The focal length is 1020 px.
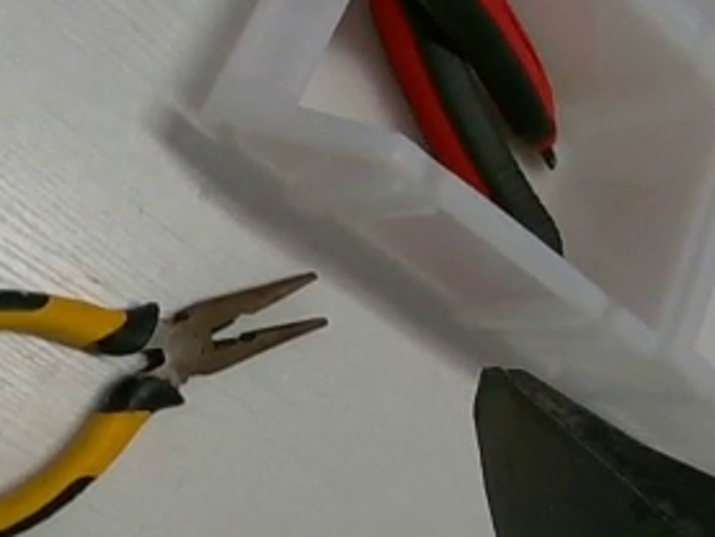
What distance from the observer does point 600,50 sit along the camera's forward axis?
406mm

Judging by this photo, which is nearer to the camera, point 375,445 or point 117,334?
point 117,334

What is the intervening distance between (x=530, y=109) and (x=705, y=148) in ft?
0.223

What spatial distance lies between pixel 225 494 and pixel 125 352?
0.066 m

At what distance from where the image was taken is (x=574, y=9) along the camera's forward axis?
0.389 metres

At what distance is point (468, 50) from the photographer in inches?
14.60

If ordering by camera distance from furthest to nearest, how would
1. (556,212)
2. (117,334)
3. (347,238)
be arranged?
1. (556,212)
2. (347,238)
3. (117,334)

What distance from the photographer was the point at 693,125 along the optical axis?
16.24 inches

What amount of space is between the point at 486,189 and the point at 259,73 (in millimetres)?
106

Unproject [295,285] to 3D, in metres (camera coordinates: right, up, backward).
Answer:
(-0.023, -0.006, -0.369)

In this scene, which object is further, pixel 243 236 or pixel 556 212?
pixel 556 212

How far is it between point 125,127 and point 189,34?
0.043 meters

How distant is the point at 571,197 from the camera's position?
17.63 inches

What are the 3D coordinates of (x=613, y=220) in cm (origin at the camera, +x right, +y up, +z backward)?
(10.1, 1.9, -42.2)

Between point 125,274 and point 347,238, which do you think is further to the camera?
point 347,238

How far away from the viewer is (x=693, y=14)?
396mm

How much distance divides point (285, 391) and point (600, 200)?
0.158 metres

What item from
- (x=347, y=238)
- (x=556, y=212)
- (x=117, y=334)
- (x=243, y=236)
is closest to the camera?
(x=117, y=334)

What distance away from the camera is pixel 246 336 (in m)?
0.356

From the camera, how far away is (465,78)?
1.260 feet

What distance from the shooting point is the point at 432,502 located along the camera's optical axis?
1.342 ft

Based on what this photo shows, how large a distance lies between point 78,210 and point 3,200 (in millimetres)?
25

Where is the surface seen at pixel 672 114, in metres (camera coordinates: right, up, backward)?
(0.123, 0.061, -0.419)
